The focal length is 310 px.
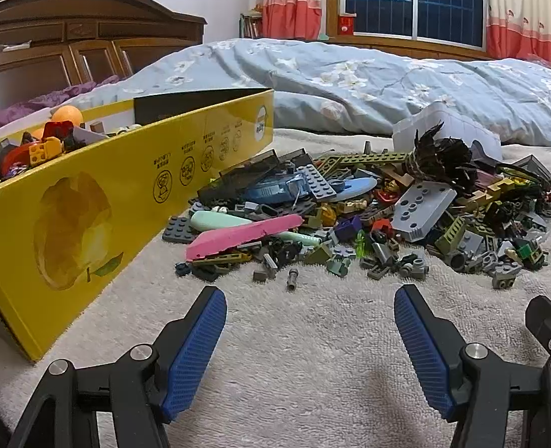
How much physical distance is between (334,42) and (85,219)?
2.664m

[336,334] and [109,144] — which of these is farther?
[109,144]

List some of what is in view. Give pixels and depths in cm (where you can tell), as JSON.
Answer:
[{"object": "pink strip", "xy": [242, 237], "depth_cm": 20.3}, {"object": "long yellow box", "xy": [112, 199], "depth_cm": 18.2}, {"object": "blue quilt", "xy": [413, 89], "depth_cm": 57.4}, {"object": "wooden headboard", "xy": [36, 38]}, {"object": "grey plate", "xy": [421, 209], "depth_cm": 21.5}, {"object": "beige towel", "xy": [323, 355], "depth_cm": 13.4}]

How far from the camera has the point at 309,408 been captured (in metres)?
0.110

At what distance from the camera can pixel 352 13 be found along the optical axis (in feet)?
7.479

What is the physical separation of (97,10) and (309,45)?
104.7 centimetres

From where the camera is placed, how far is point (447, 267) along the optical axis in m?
0.175

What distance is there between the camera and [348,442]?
94 mm

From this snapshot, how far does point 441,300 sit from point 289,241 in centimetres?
10.5

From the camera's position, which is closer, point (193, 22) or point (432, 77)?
point (432, 77)

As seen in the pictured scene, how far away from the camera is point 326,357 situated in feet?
0.436

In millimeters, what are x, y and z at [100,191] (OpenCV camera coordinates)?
(-109, -18, 169)

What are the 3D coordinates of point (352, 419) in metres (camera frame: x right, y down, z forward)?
(0.028, 0.079, 0.103)

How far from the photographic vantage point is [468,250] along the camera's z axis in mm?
192

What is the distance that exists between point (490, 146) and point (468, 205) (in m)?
0.104

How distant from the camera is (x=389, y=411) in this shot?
10.4 cm

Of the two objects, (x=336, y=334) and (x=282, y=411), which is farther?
(x=336, y=334)

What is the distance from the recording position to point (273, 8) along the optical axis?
214.7 cm
